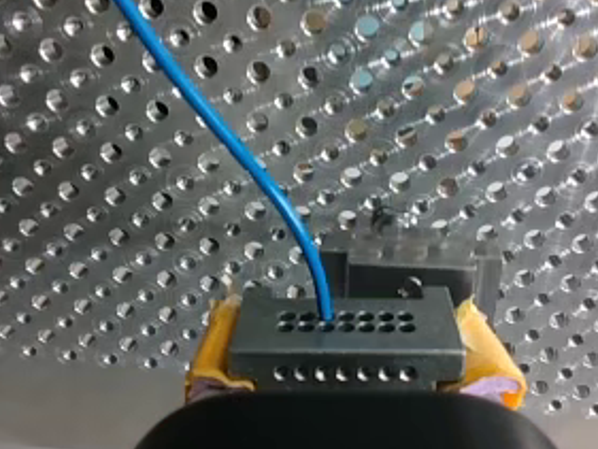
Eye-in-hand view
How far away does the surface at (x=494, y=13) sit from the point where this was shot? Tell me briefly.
Close to 23 cm.

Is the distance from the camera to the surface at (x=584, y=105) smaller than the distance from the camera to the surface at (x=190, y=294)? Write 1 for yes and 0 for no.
1

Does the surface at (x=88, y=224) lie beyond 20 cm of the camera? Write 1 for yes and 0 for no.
1

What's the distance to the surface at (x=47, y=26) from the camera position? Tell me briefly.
About 25 cm.

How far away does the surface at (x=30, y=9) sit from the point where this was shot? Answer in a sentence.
I'd say 25 cm.

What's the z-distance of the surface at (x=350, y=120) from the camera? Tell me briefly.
Somewhere near 26 cm.

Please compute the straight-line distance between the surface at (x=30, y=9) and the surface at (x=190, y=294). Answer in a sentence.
I'd say 14 cm.

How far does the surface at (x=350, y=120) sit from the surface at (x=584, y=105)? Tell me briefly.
Approximately 9 cm.

